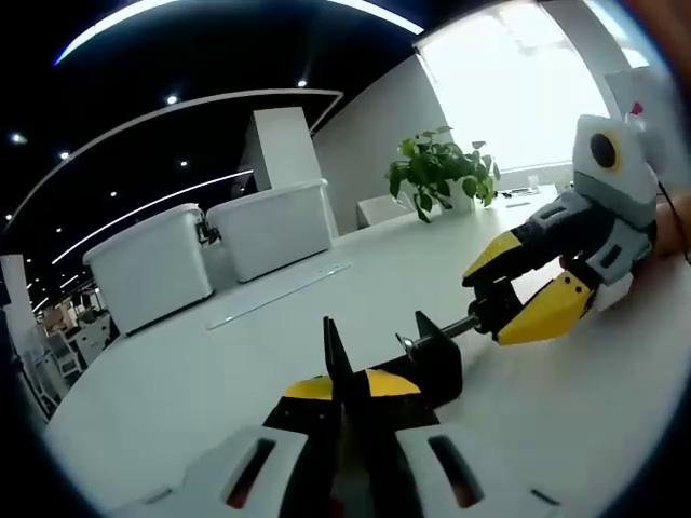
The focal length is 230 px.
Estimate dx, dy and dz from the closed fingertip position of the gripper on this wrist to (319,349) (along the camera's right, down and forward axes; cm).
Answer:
(-2.6, 2.5, 6.4)

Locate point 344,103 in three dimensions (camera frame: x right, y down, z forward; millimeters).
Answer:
(-112, -2694, 3148)

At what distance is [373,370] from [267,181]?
3120 mm

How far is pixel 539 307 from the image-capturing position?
0.079 m

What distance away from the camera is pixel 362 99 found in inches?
110.82

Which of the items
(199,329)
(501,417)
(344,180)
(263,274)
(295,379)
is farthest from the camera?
(344,180)

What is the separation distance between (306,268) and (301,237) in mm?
187

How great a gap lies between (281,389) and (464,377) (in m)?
0.125

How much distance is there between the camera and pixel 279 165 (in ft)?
8.959

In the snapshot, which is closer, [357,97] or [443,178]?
[443,178]

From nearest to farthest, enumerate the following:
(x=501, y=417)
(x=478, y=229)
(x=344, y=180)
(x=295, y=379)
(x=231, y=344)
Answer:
1. (x=501, y=417)
2. (x=295, y=379)
3. (x=231, y=344)
4. (x=478, y=229)
5. (x=344, y=180)

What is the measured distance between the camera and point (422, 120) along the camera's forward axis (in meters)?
2.223

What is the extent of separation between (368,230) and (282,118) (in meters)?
2.801

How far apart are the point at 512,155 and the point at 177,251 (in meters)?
2.491

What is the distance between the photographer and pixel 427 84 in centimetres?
192.3

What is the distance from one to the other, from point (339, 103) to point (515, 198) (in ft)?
11.643

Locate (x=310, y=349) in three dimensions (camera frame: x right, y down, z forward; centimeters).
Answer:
(-3.7, 7.7, 19.1)

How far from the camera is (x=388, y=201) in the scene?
4.917ft

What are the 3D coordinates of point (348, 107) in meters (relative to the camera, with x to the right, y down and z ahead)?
(-0.056, -2.563, 3.116)

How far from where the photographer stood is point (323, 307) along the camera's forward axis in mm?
284

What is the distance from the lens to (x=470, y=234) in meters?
0.412

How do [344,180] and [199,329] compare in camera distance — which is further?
[344,180]

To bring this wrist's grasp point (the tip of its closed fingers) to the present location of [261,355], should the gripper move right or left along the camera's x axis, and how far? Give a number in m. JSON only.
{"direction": "left", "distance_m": 0.085}

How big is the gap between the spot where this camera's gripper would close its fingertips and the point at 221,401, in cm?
11.7

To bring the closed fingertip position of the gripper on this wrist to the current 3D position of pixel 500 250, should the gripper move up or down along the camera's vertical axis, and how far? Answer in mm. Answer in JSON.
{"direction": "up", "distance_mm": 58}

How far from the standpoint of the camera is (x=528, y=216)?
0.410 meters

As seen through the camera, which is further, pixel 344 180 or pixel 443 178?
pixel 344 180
